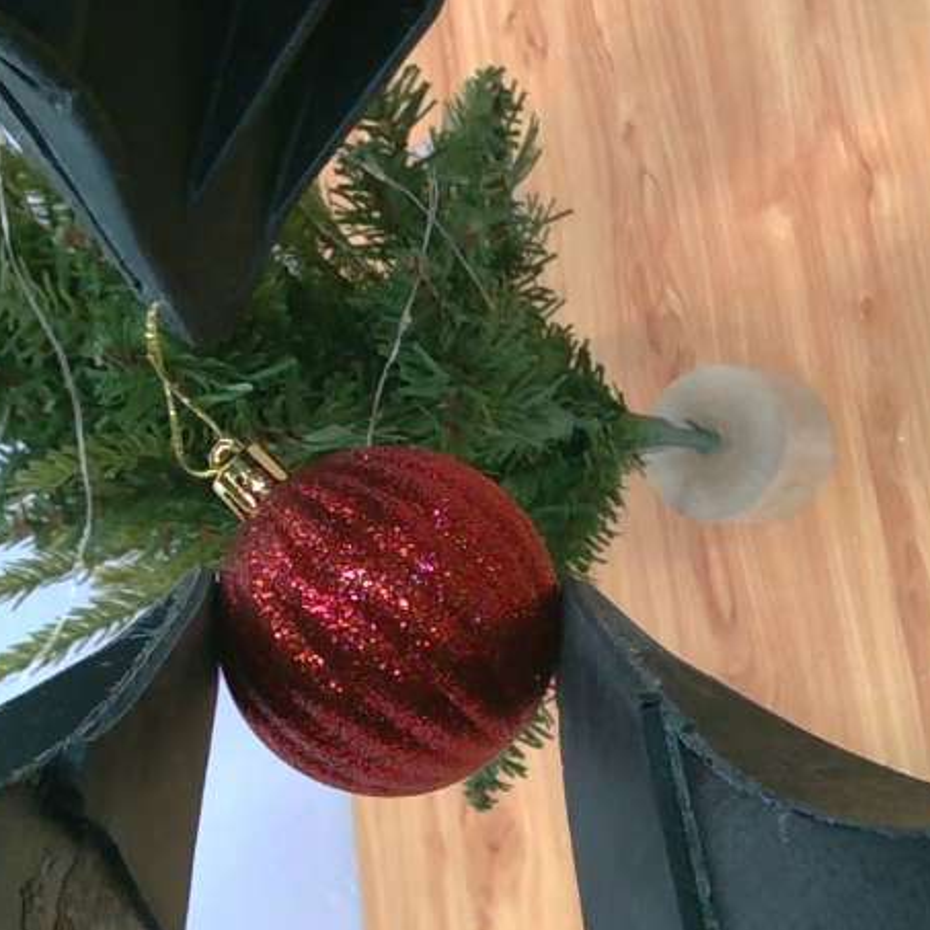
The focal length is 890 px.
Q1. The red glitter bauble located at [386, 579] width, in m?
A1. Around 0.049 metres, I'd say.

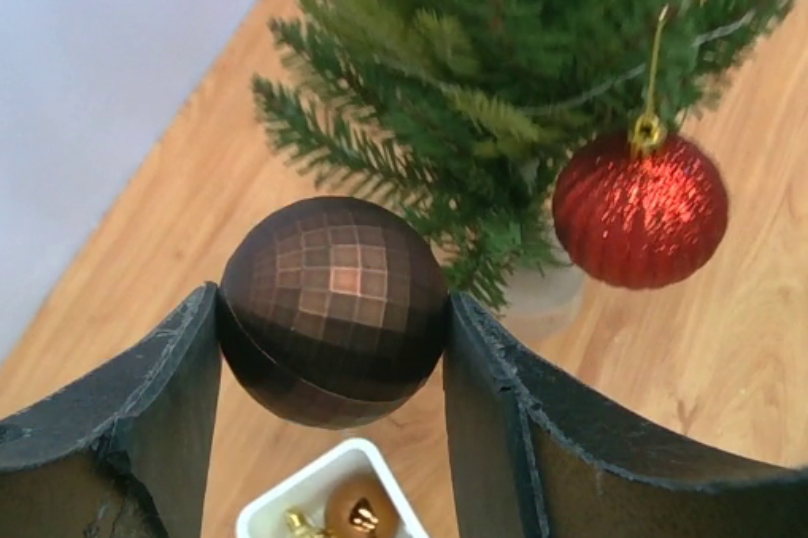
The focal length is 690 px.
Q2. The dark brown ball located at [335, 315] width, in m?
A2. Around 0.043 metres, I'd say.

